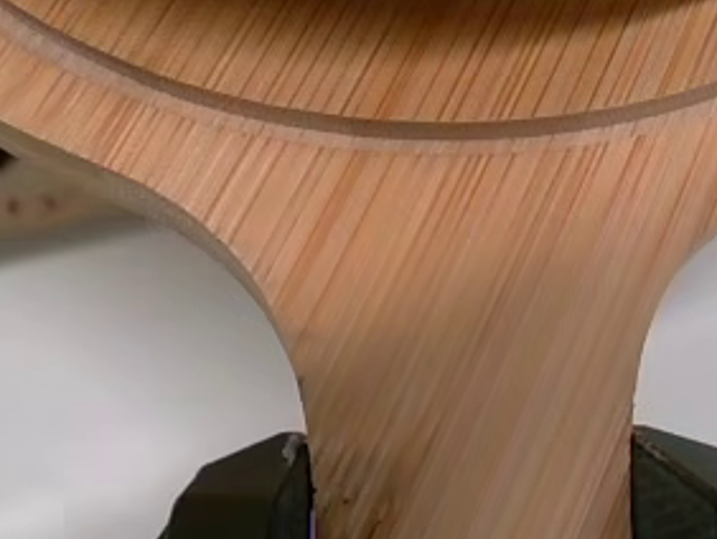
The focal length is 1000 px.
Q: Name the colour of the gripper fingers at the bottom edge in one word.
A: Black
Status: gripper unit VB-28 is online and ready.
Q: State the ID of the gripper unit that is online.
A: VB-28
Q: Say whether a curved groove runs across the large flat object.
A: Yes, it does.
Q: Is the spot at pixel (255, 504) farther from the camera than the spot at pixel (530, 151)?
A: no
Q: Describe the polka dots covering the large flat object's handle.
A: It has streaky grain lines, not polka dots.
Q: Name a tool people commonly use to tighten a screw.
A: A screwdriver
